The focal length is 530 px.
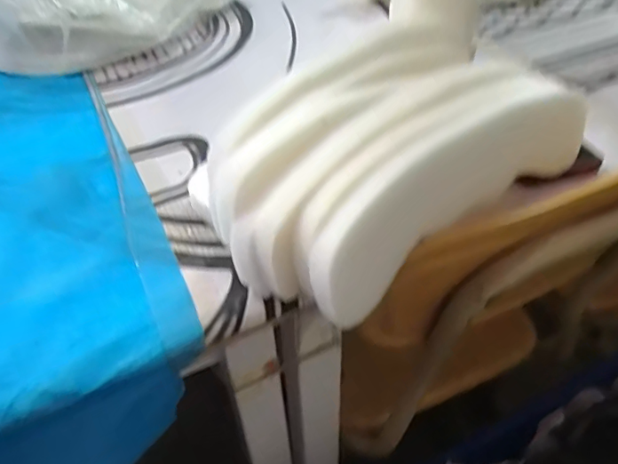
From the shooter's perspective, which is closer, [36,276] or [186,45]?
[36,276]

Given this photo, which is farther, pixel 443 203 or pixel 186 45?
pixel 186 45

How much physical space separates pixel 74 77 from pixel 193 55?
14.1cm

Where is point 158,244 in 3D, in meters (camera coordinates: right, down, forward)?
(-0.115, 0.009, 0.410)

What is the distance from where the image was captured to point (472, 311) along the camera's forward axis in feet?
1.241

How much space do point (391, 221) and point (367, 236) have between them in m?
0.019

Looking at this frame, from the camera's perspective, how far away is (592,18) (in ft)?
2.305

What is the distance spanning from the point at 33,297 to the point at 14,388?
76mm

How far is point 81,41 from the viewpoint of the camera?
2.031ft

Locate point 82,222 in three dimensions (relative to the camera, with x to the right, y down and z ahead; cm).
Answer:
(-18.0, -0.7, 42.7)

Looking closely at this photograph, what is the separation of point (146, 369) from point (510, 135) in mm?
282

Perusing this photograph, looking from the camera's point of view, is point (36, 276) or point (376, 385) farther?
point (376, 385)

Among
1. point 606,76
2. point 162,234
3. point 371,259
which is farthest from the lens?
point 606,76

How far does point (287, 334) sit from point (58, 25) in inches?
19.01

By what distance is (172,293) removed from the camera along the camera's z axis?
36.8 cm

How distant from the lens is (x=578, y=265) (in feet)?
1.602

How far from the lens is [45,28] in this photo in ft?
2.083

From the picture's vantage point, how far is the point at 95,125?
0.525m

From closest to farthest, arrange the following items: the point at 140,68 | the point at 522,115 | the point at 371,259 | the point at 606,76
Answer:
the point at 371,259 → the point at 522,115 → the point at 606,76 → the point at 140,68

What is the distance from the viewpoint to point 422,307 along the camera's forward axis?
398mm

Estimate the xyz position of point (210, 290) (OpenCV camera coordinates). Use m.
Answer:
(-0.067, 0.040, 0.367)

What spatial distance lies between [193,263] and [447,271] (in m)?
0.182

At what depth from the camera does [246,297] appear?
0.359 m
